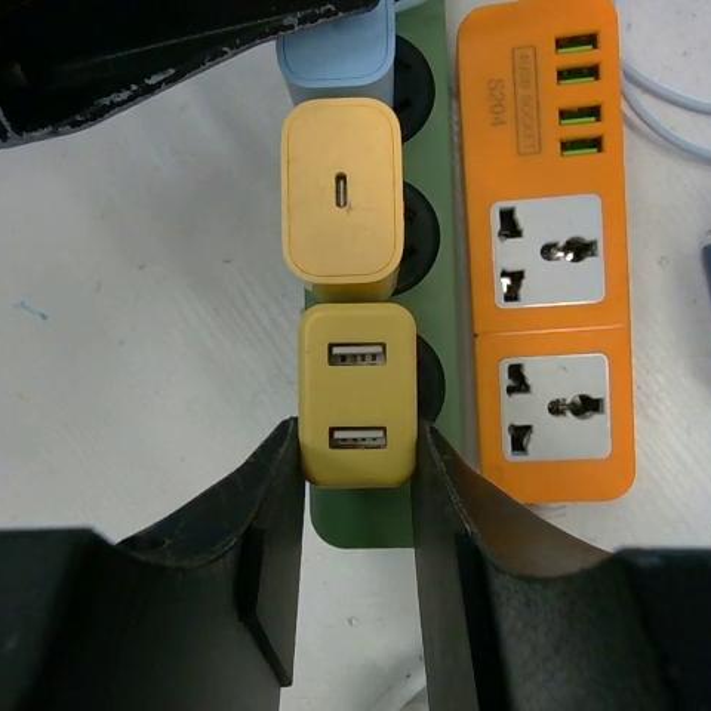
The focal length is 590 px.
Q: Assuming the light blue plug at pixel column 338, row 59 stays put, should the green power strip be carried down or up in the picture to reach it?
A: up
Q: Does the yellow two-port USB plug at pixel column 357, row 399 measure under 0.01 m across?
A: no
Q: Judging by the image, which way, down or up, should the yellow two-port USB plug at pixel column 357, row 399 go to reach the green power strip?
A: down
